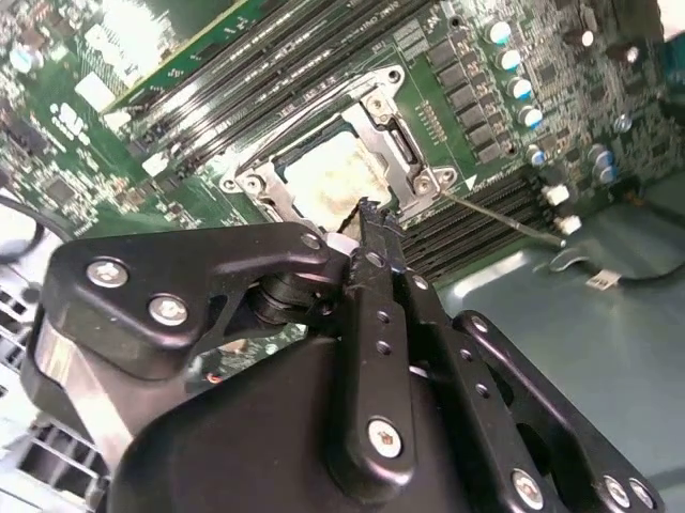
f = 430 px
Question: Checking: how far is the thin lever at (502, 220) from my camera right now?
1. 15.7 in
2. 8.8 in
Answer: 2

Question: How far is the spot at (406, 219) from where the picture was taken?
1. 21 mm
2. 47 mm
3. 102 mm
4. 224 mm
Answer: 4

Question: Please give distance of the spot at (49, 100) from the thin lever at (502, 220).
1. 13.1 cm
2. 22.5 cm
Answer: 2

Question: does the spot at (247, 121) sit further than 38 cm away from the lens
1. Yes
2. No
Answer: 2

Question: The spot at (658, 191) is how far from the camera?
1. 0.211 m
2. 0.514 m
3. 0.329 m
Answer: 1

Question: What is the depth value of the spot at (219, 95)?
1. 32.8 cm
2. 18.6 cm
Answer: 2

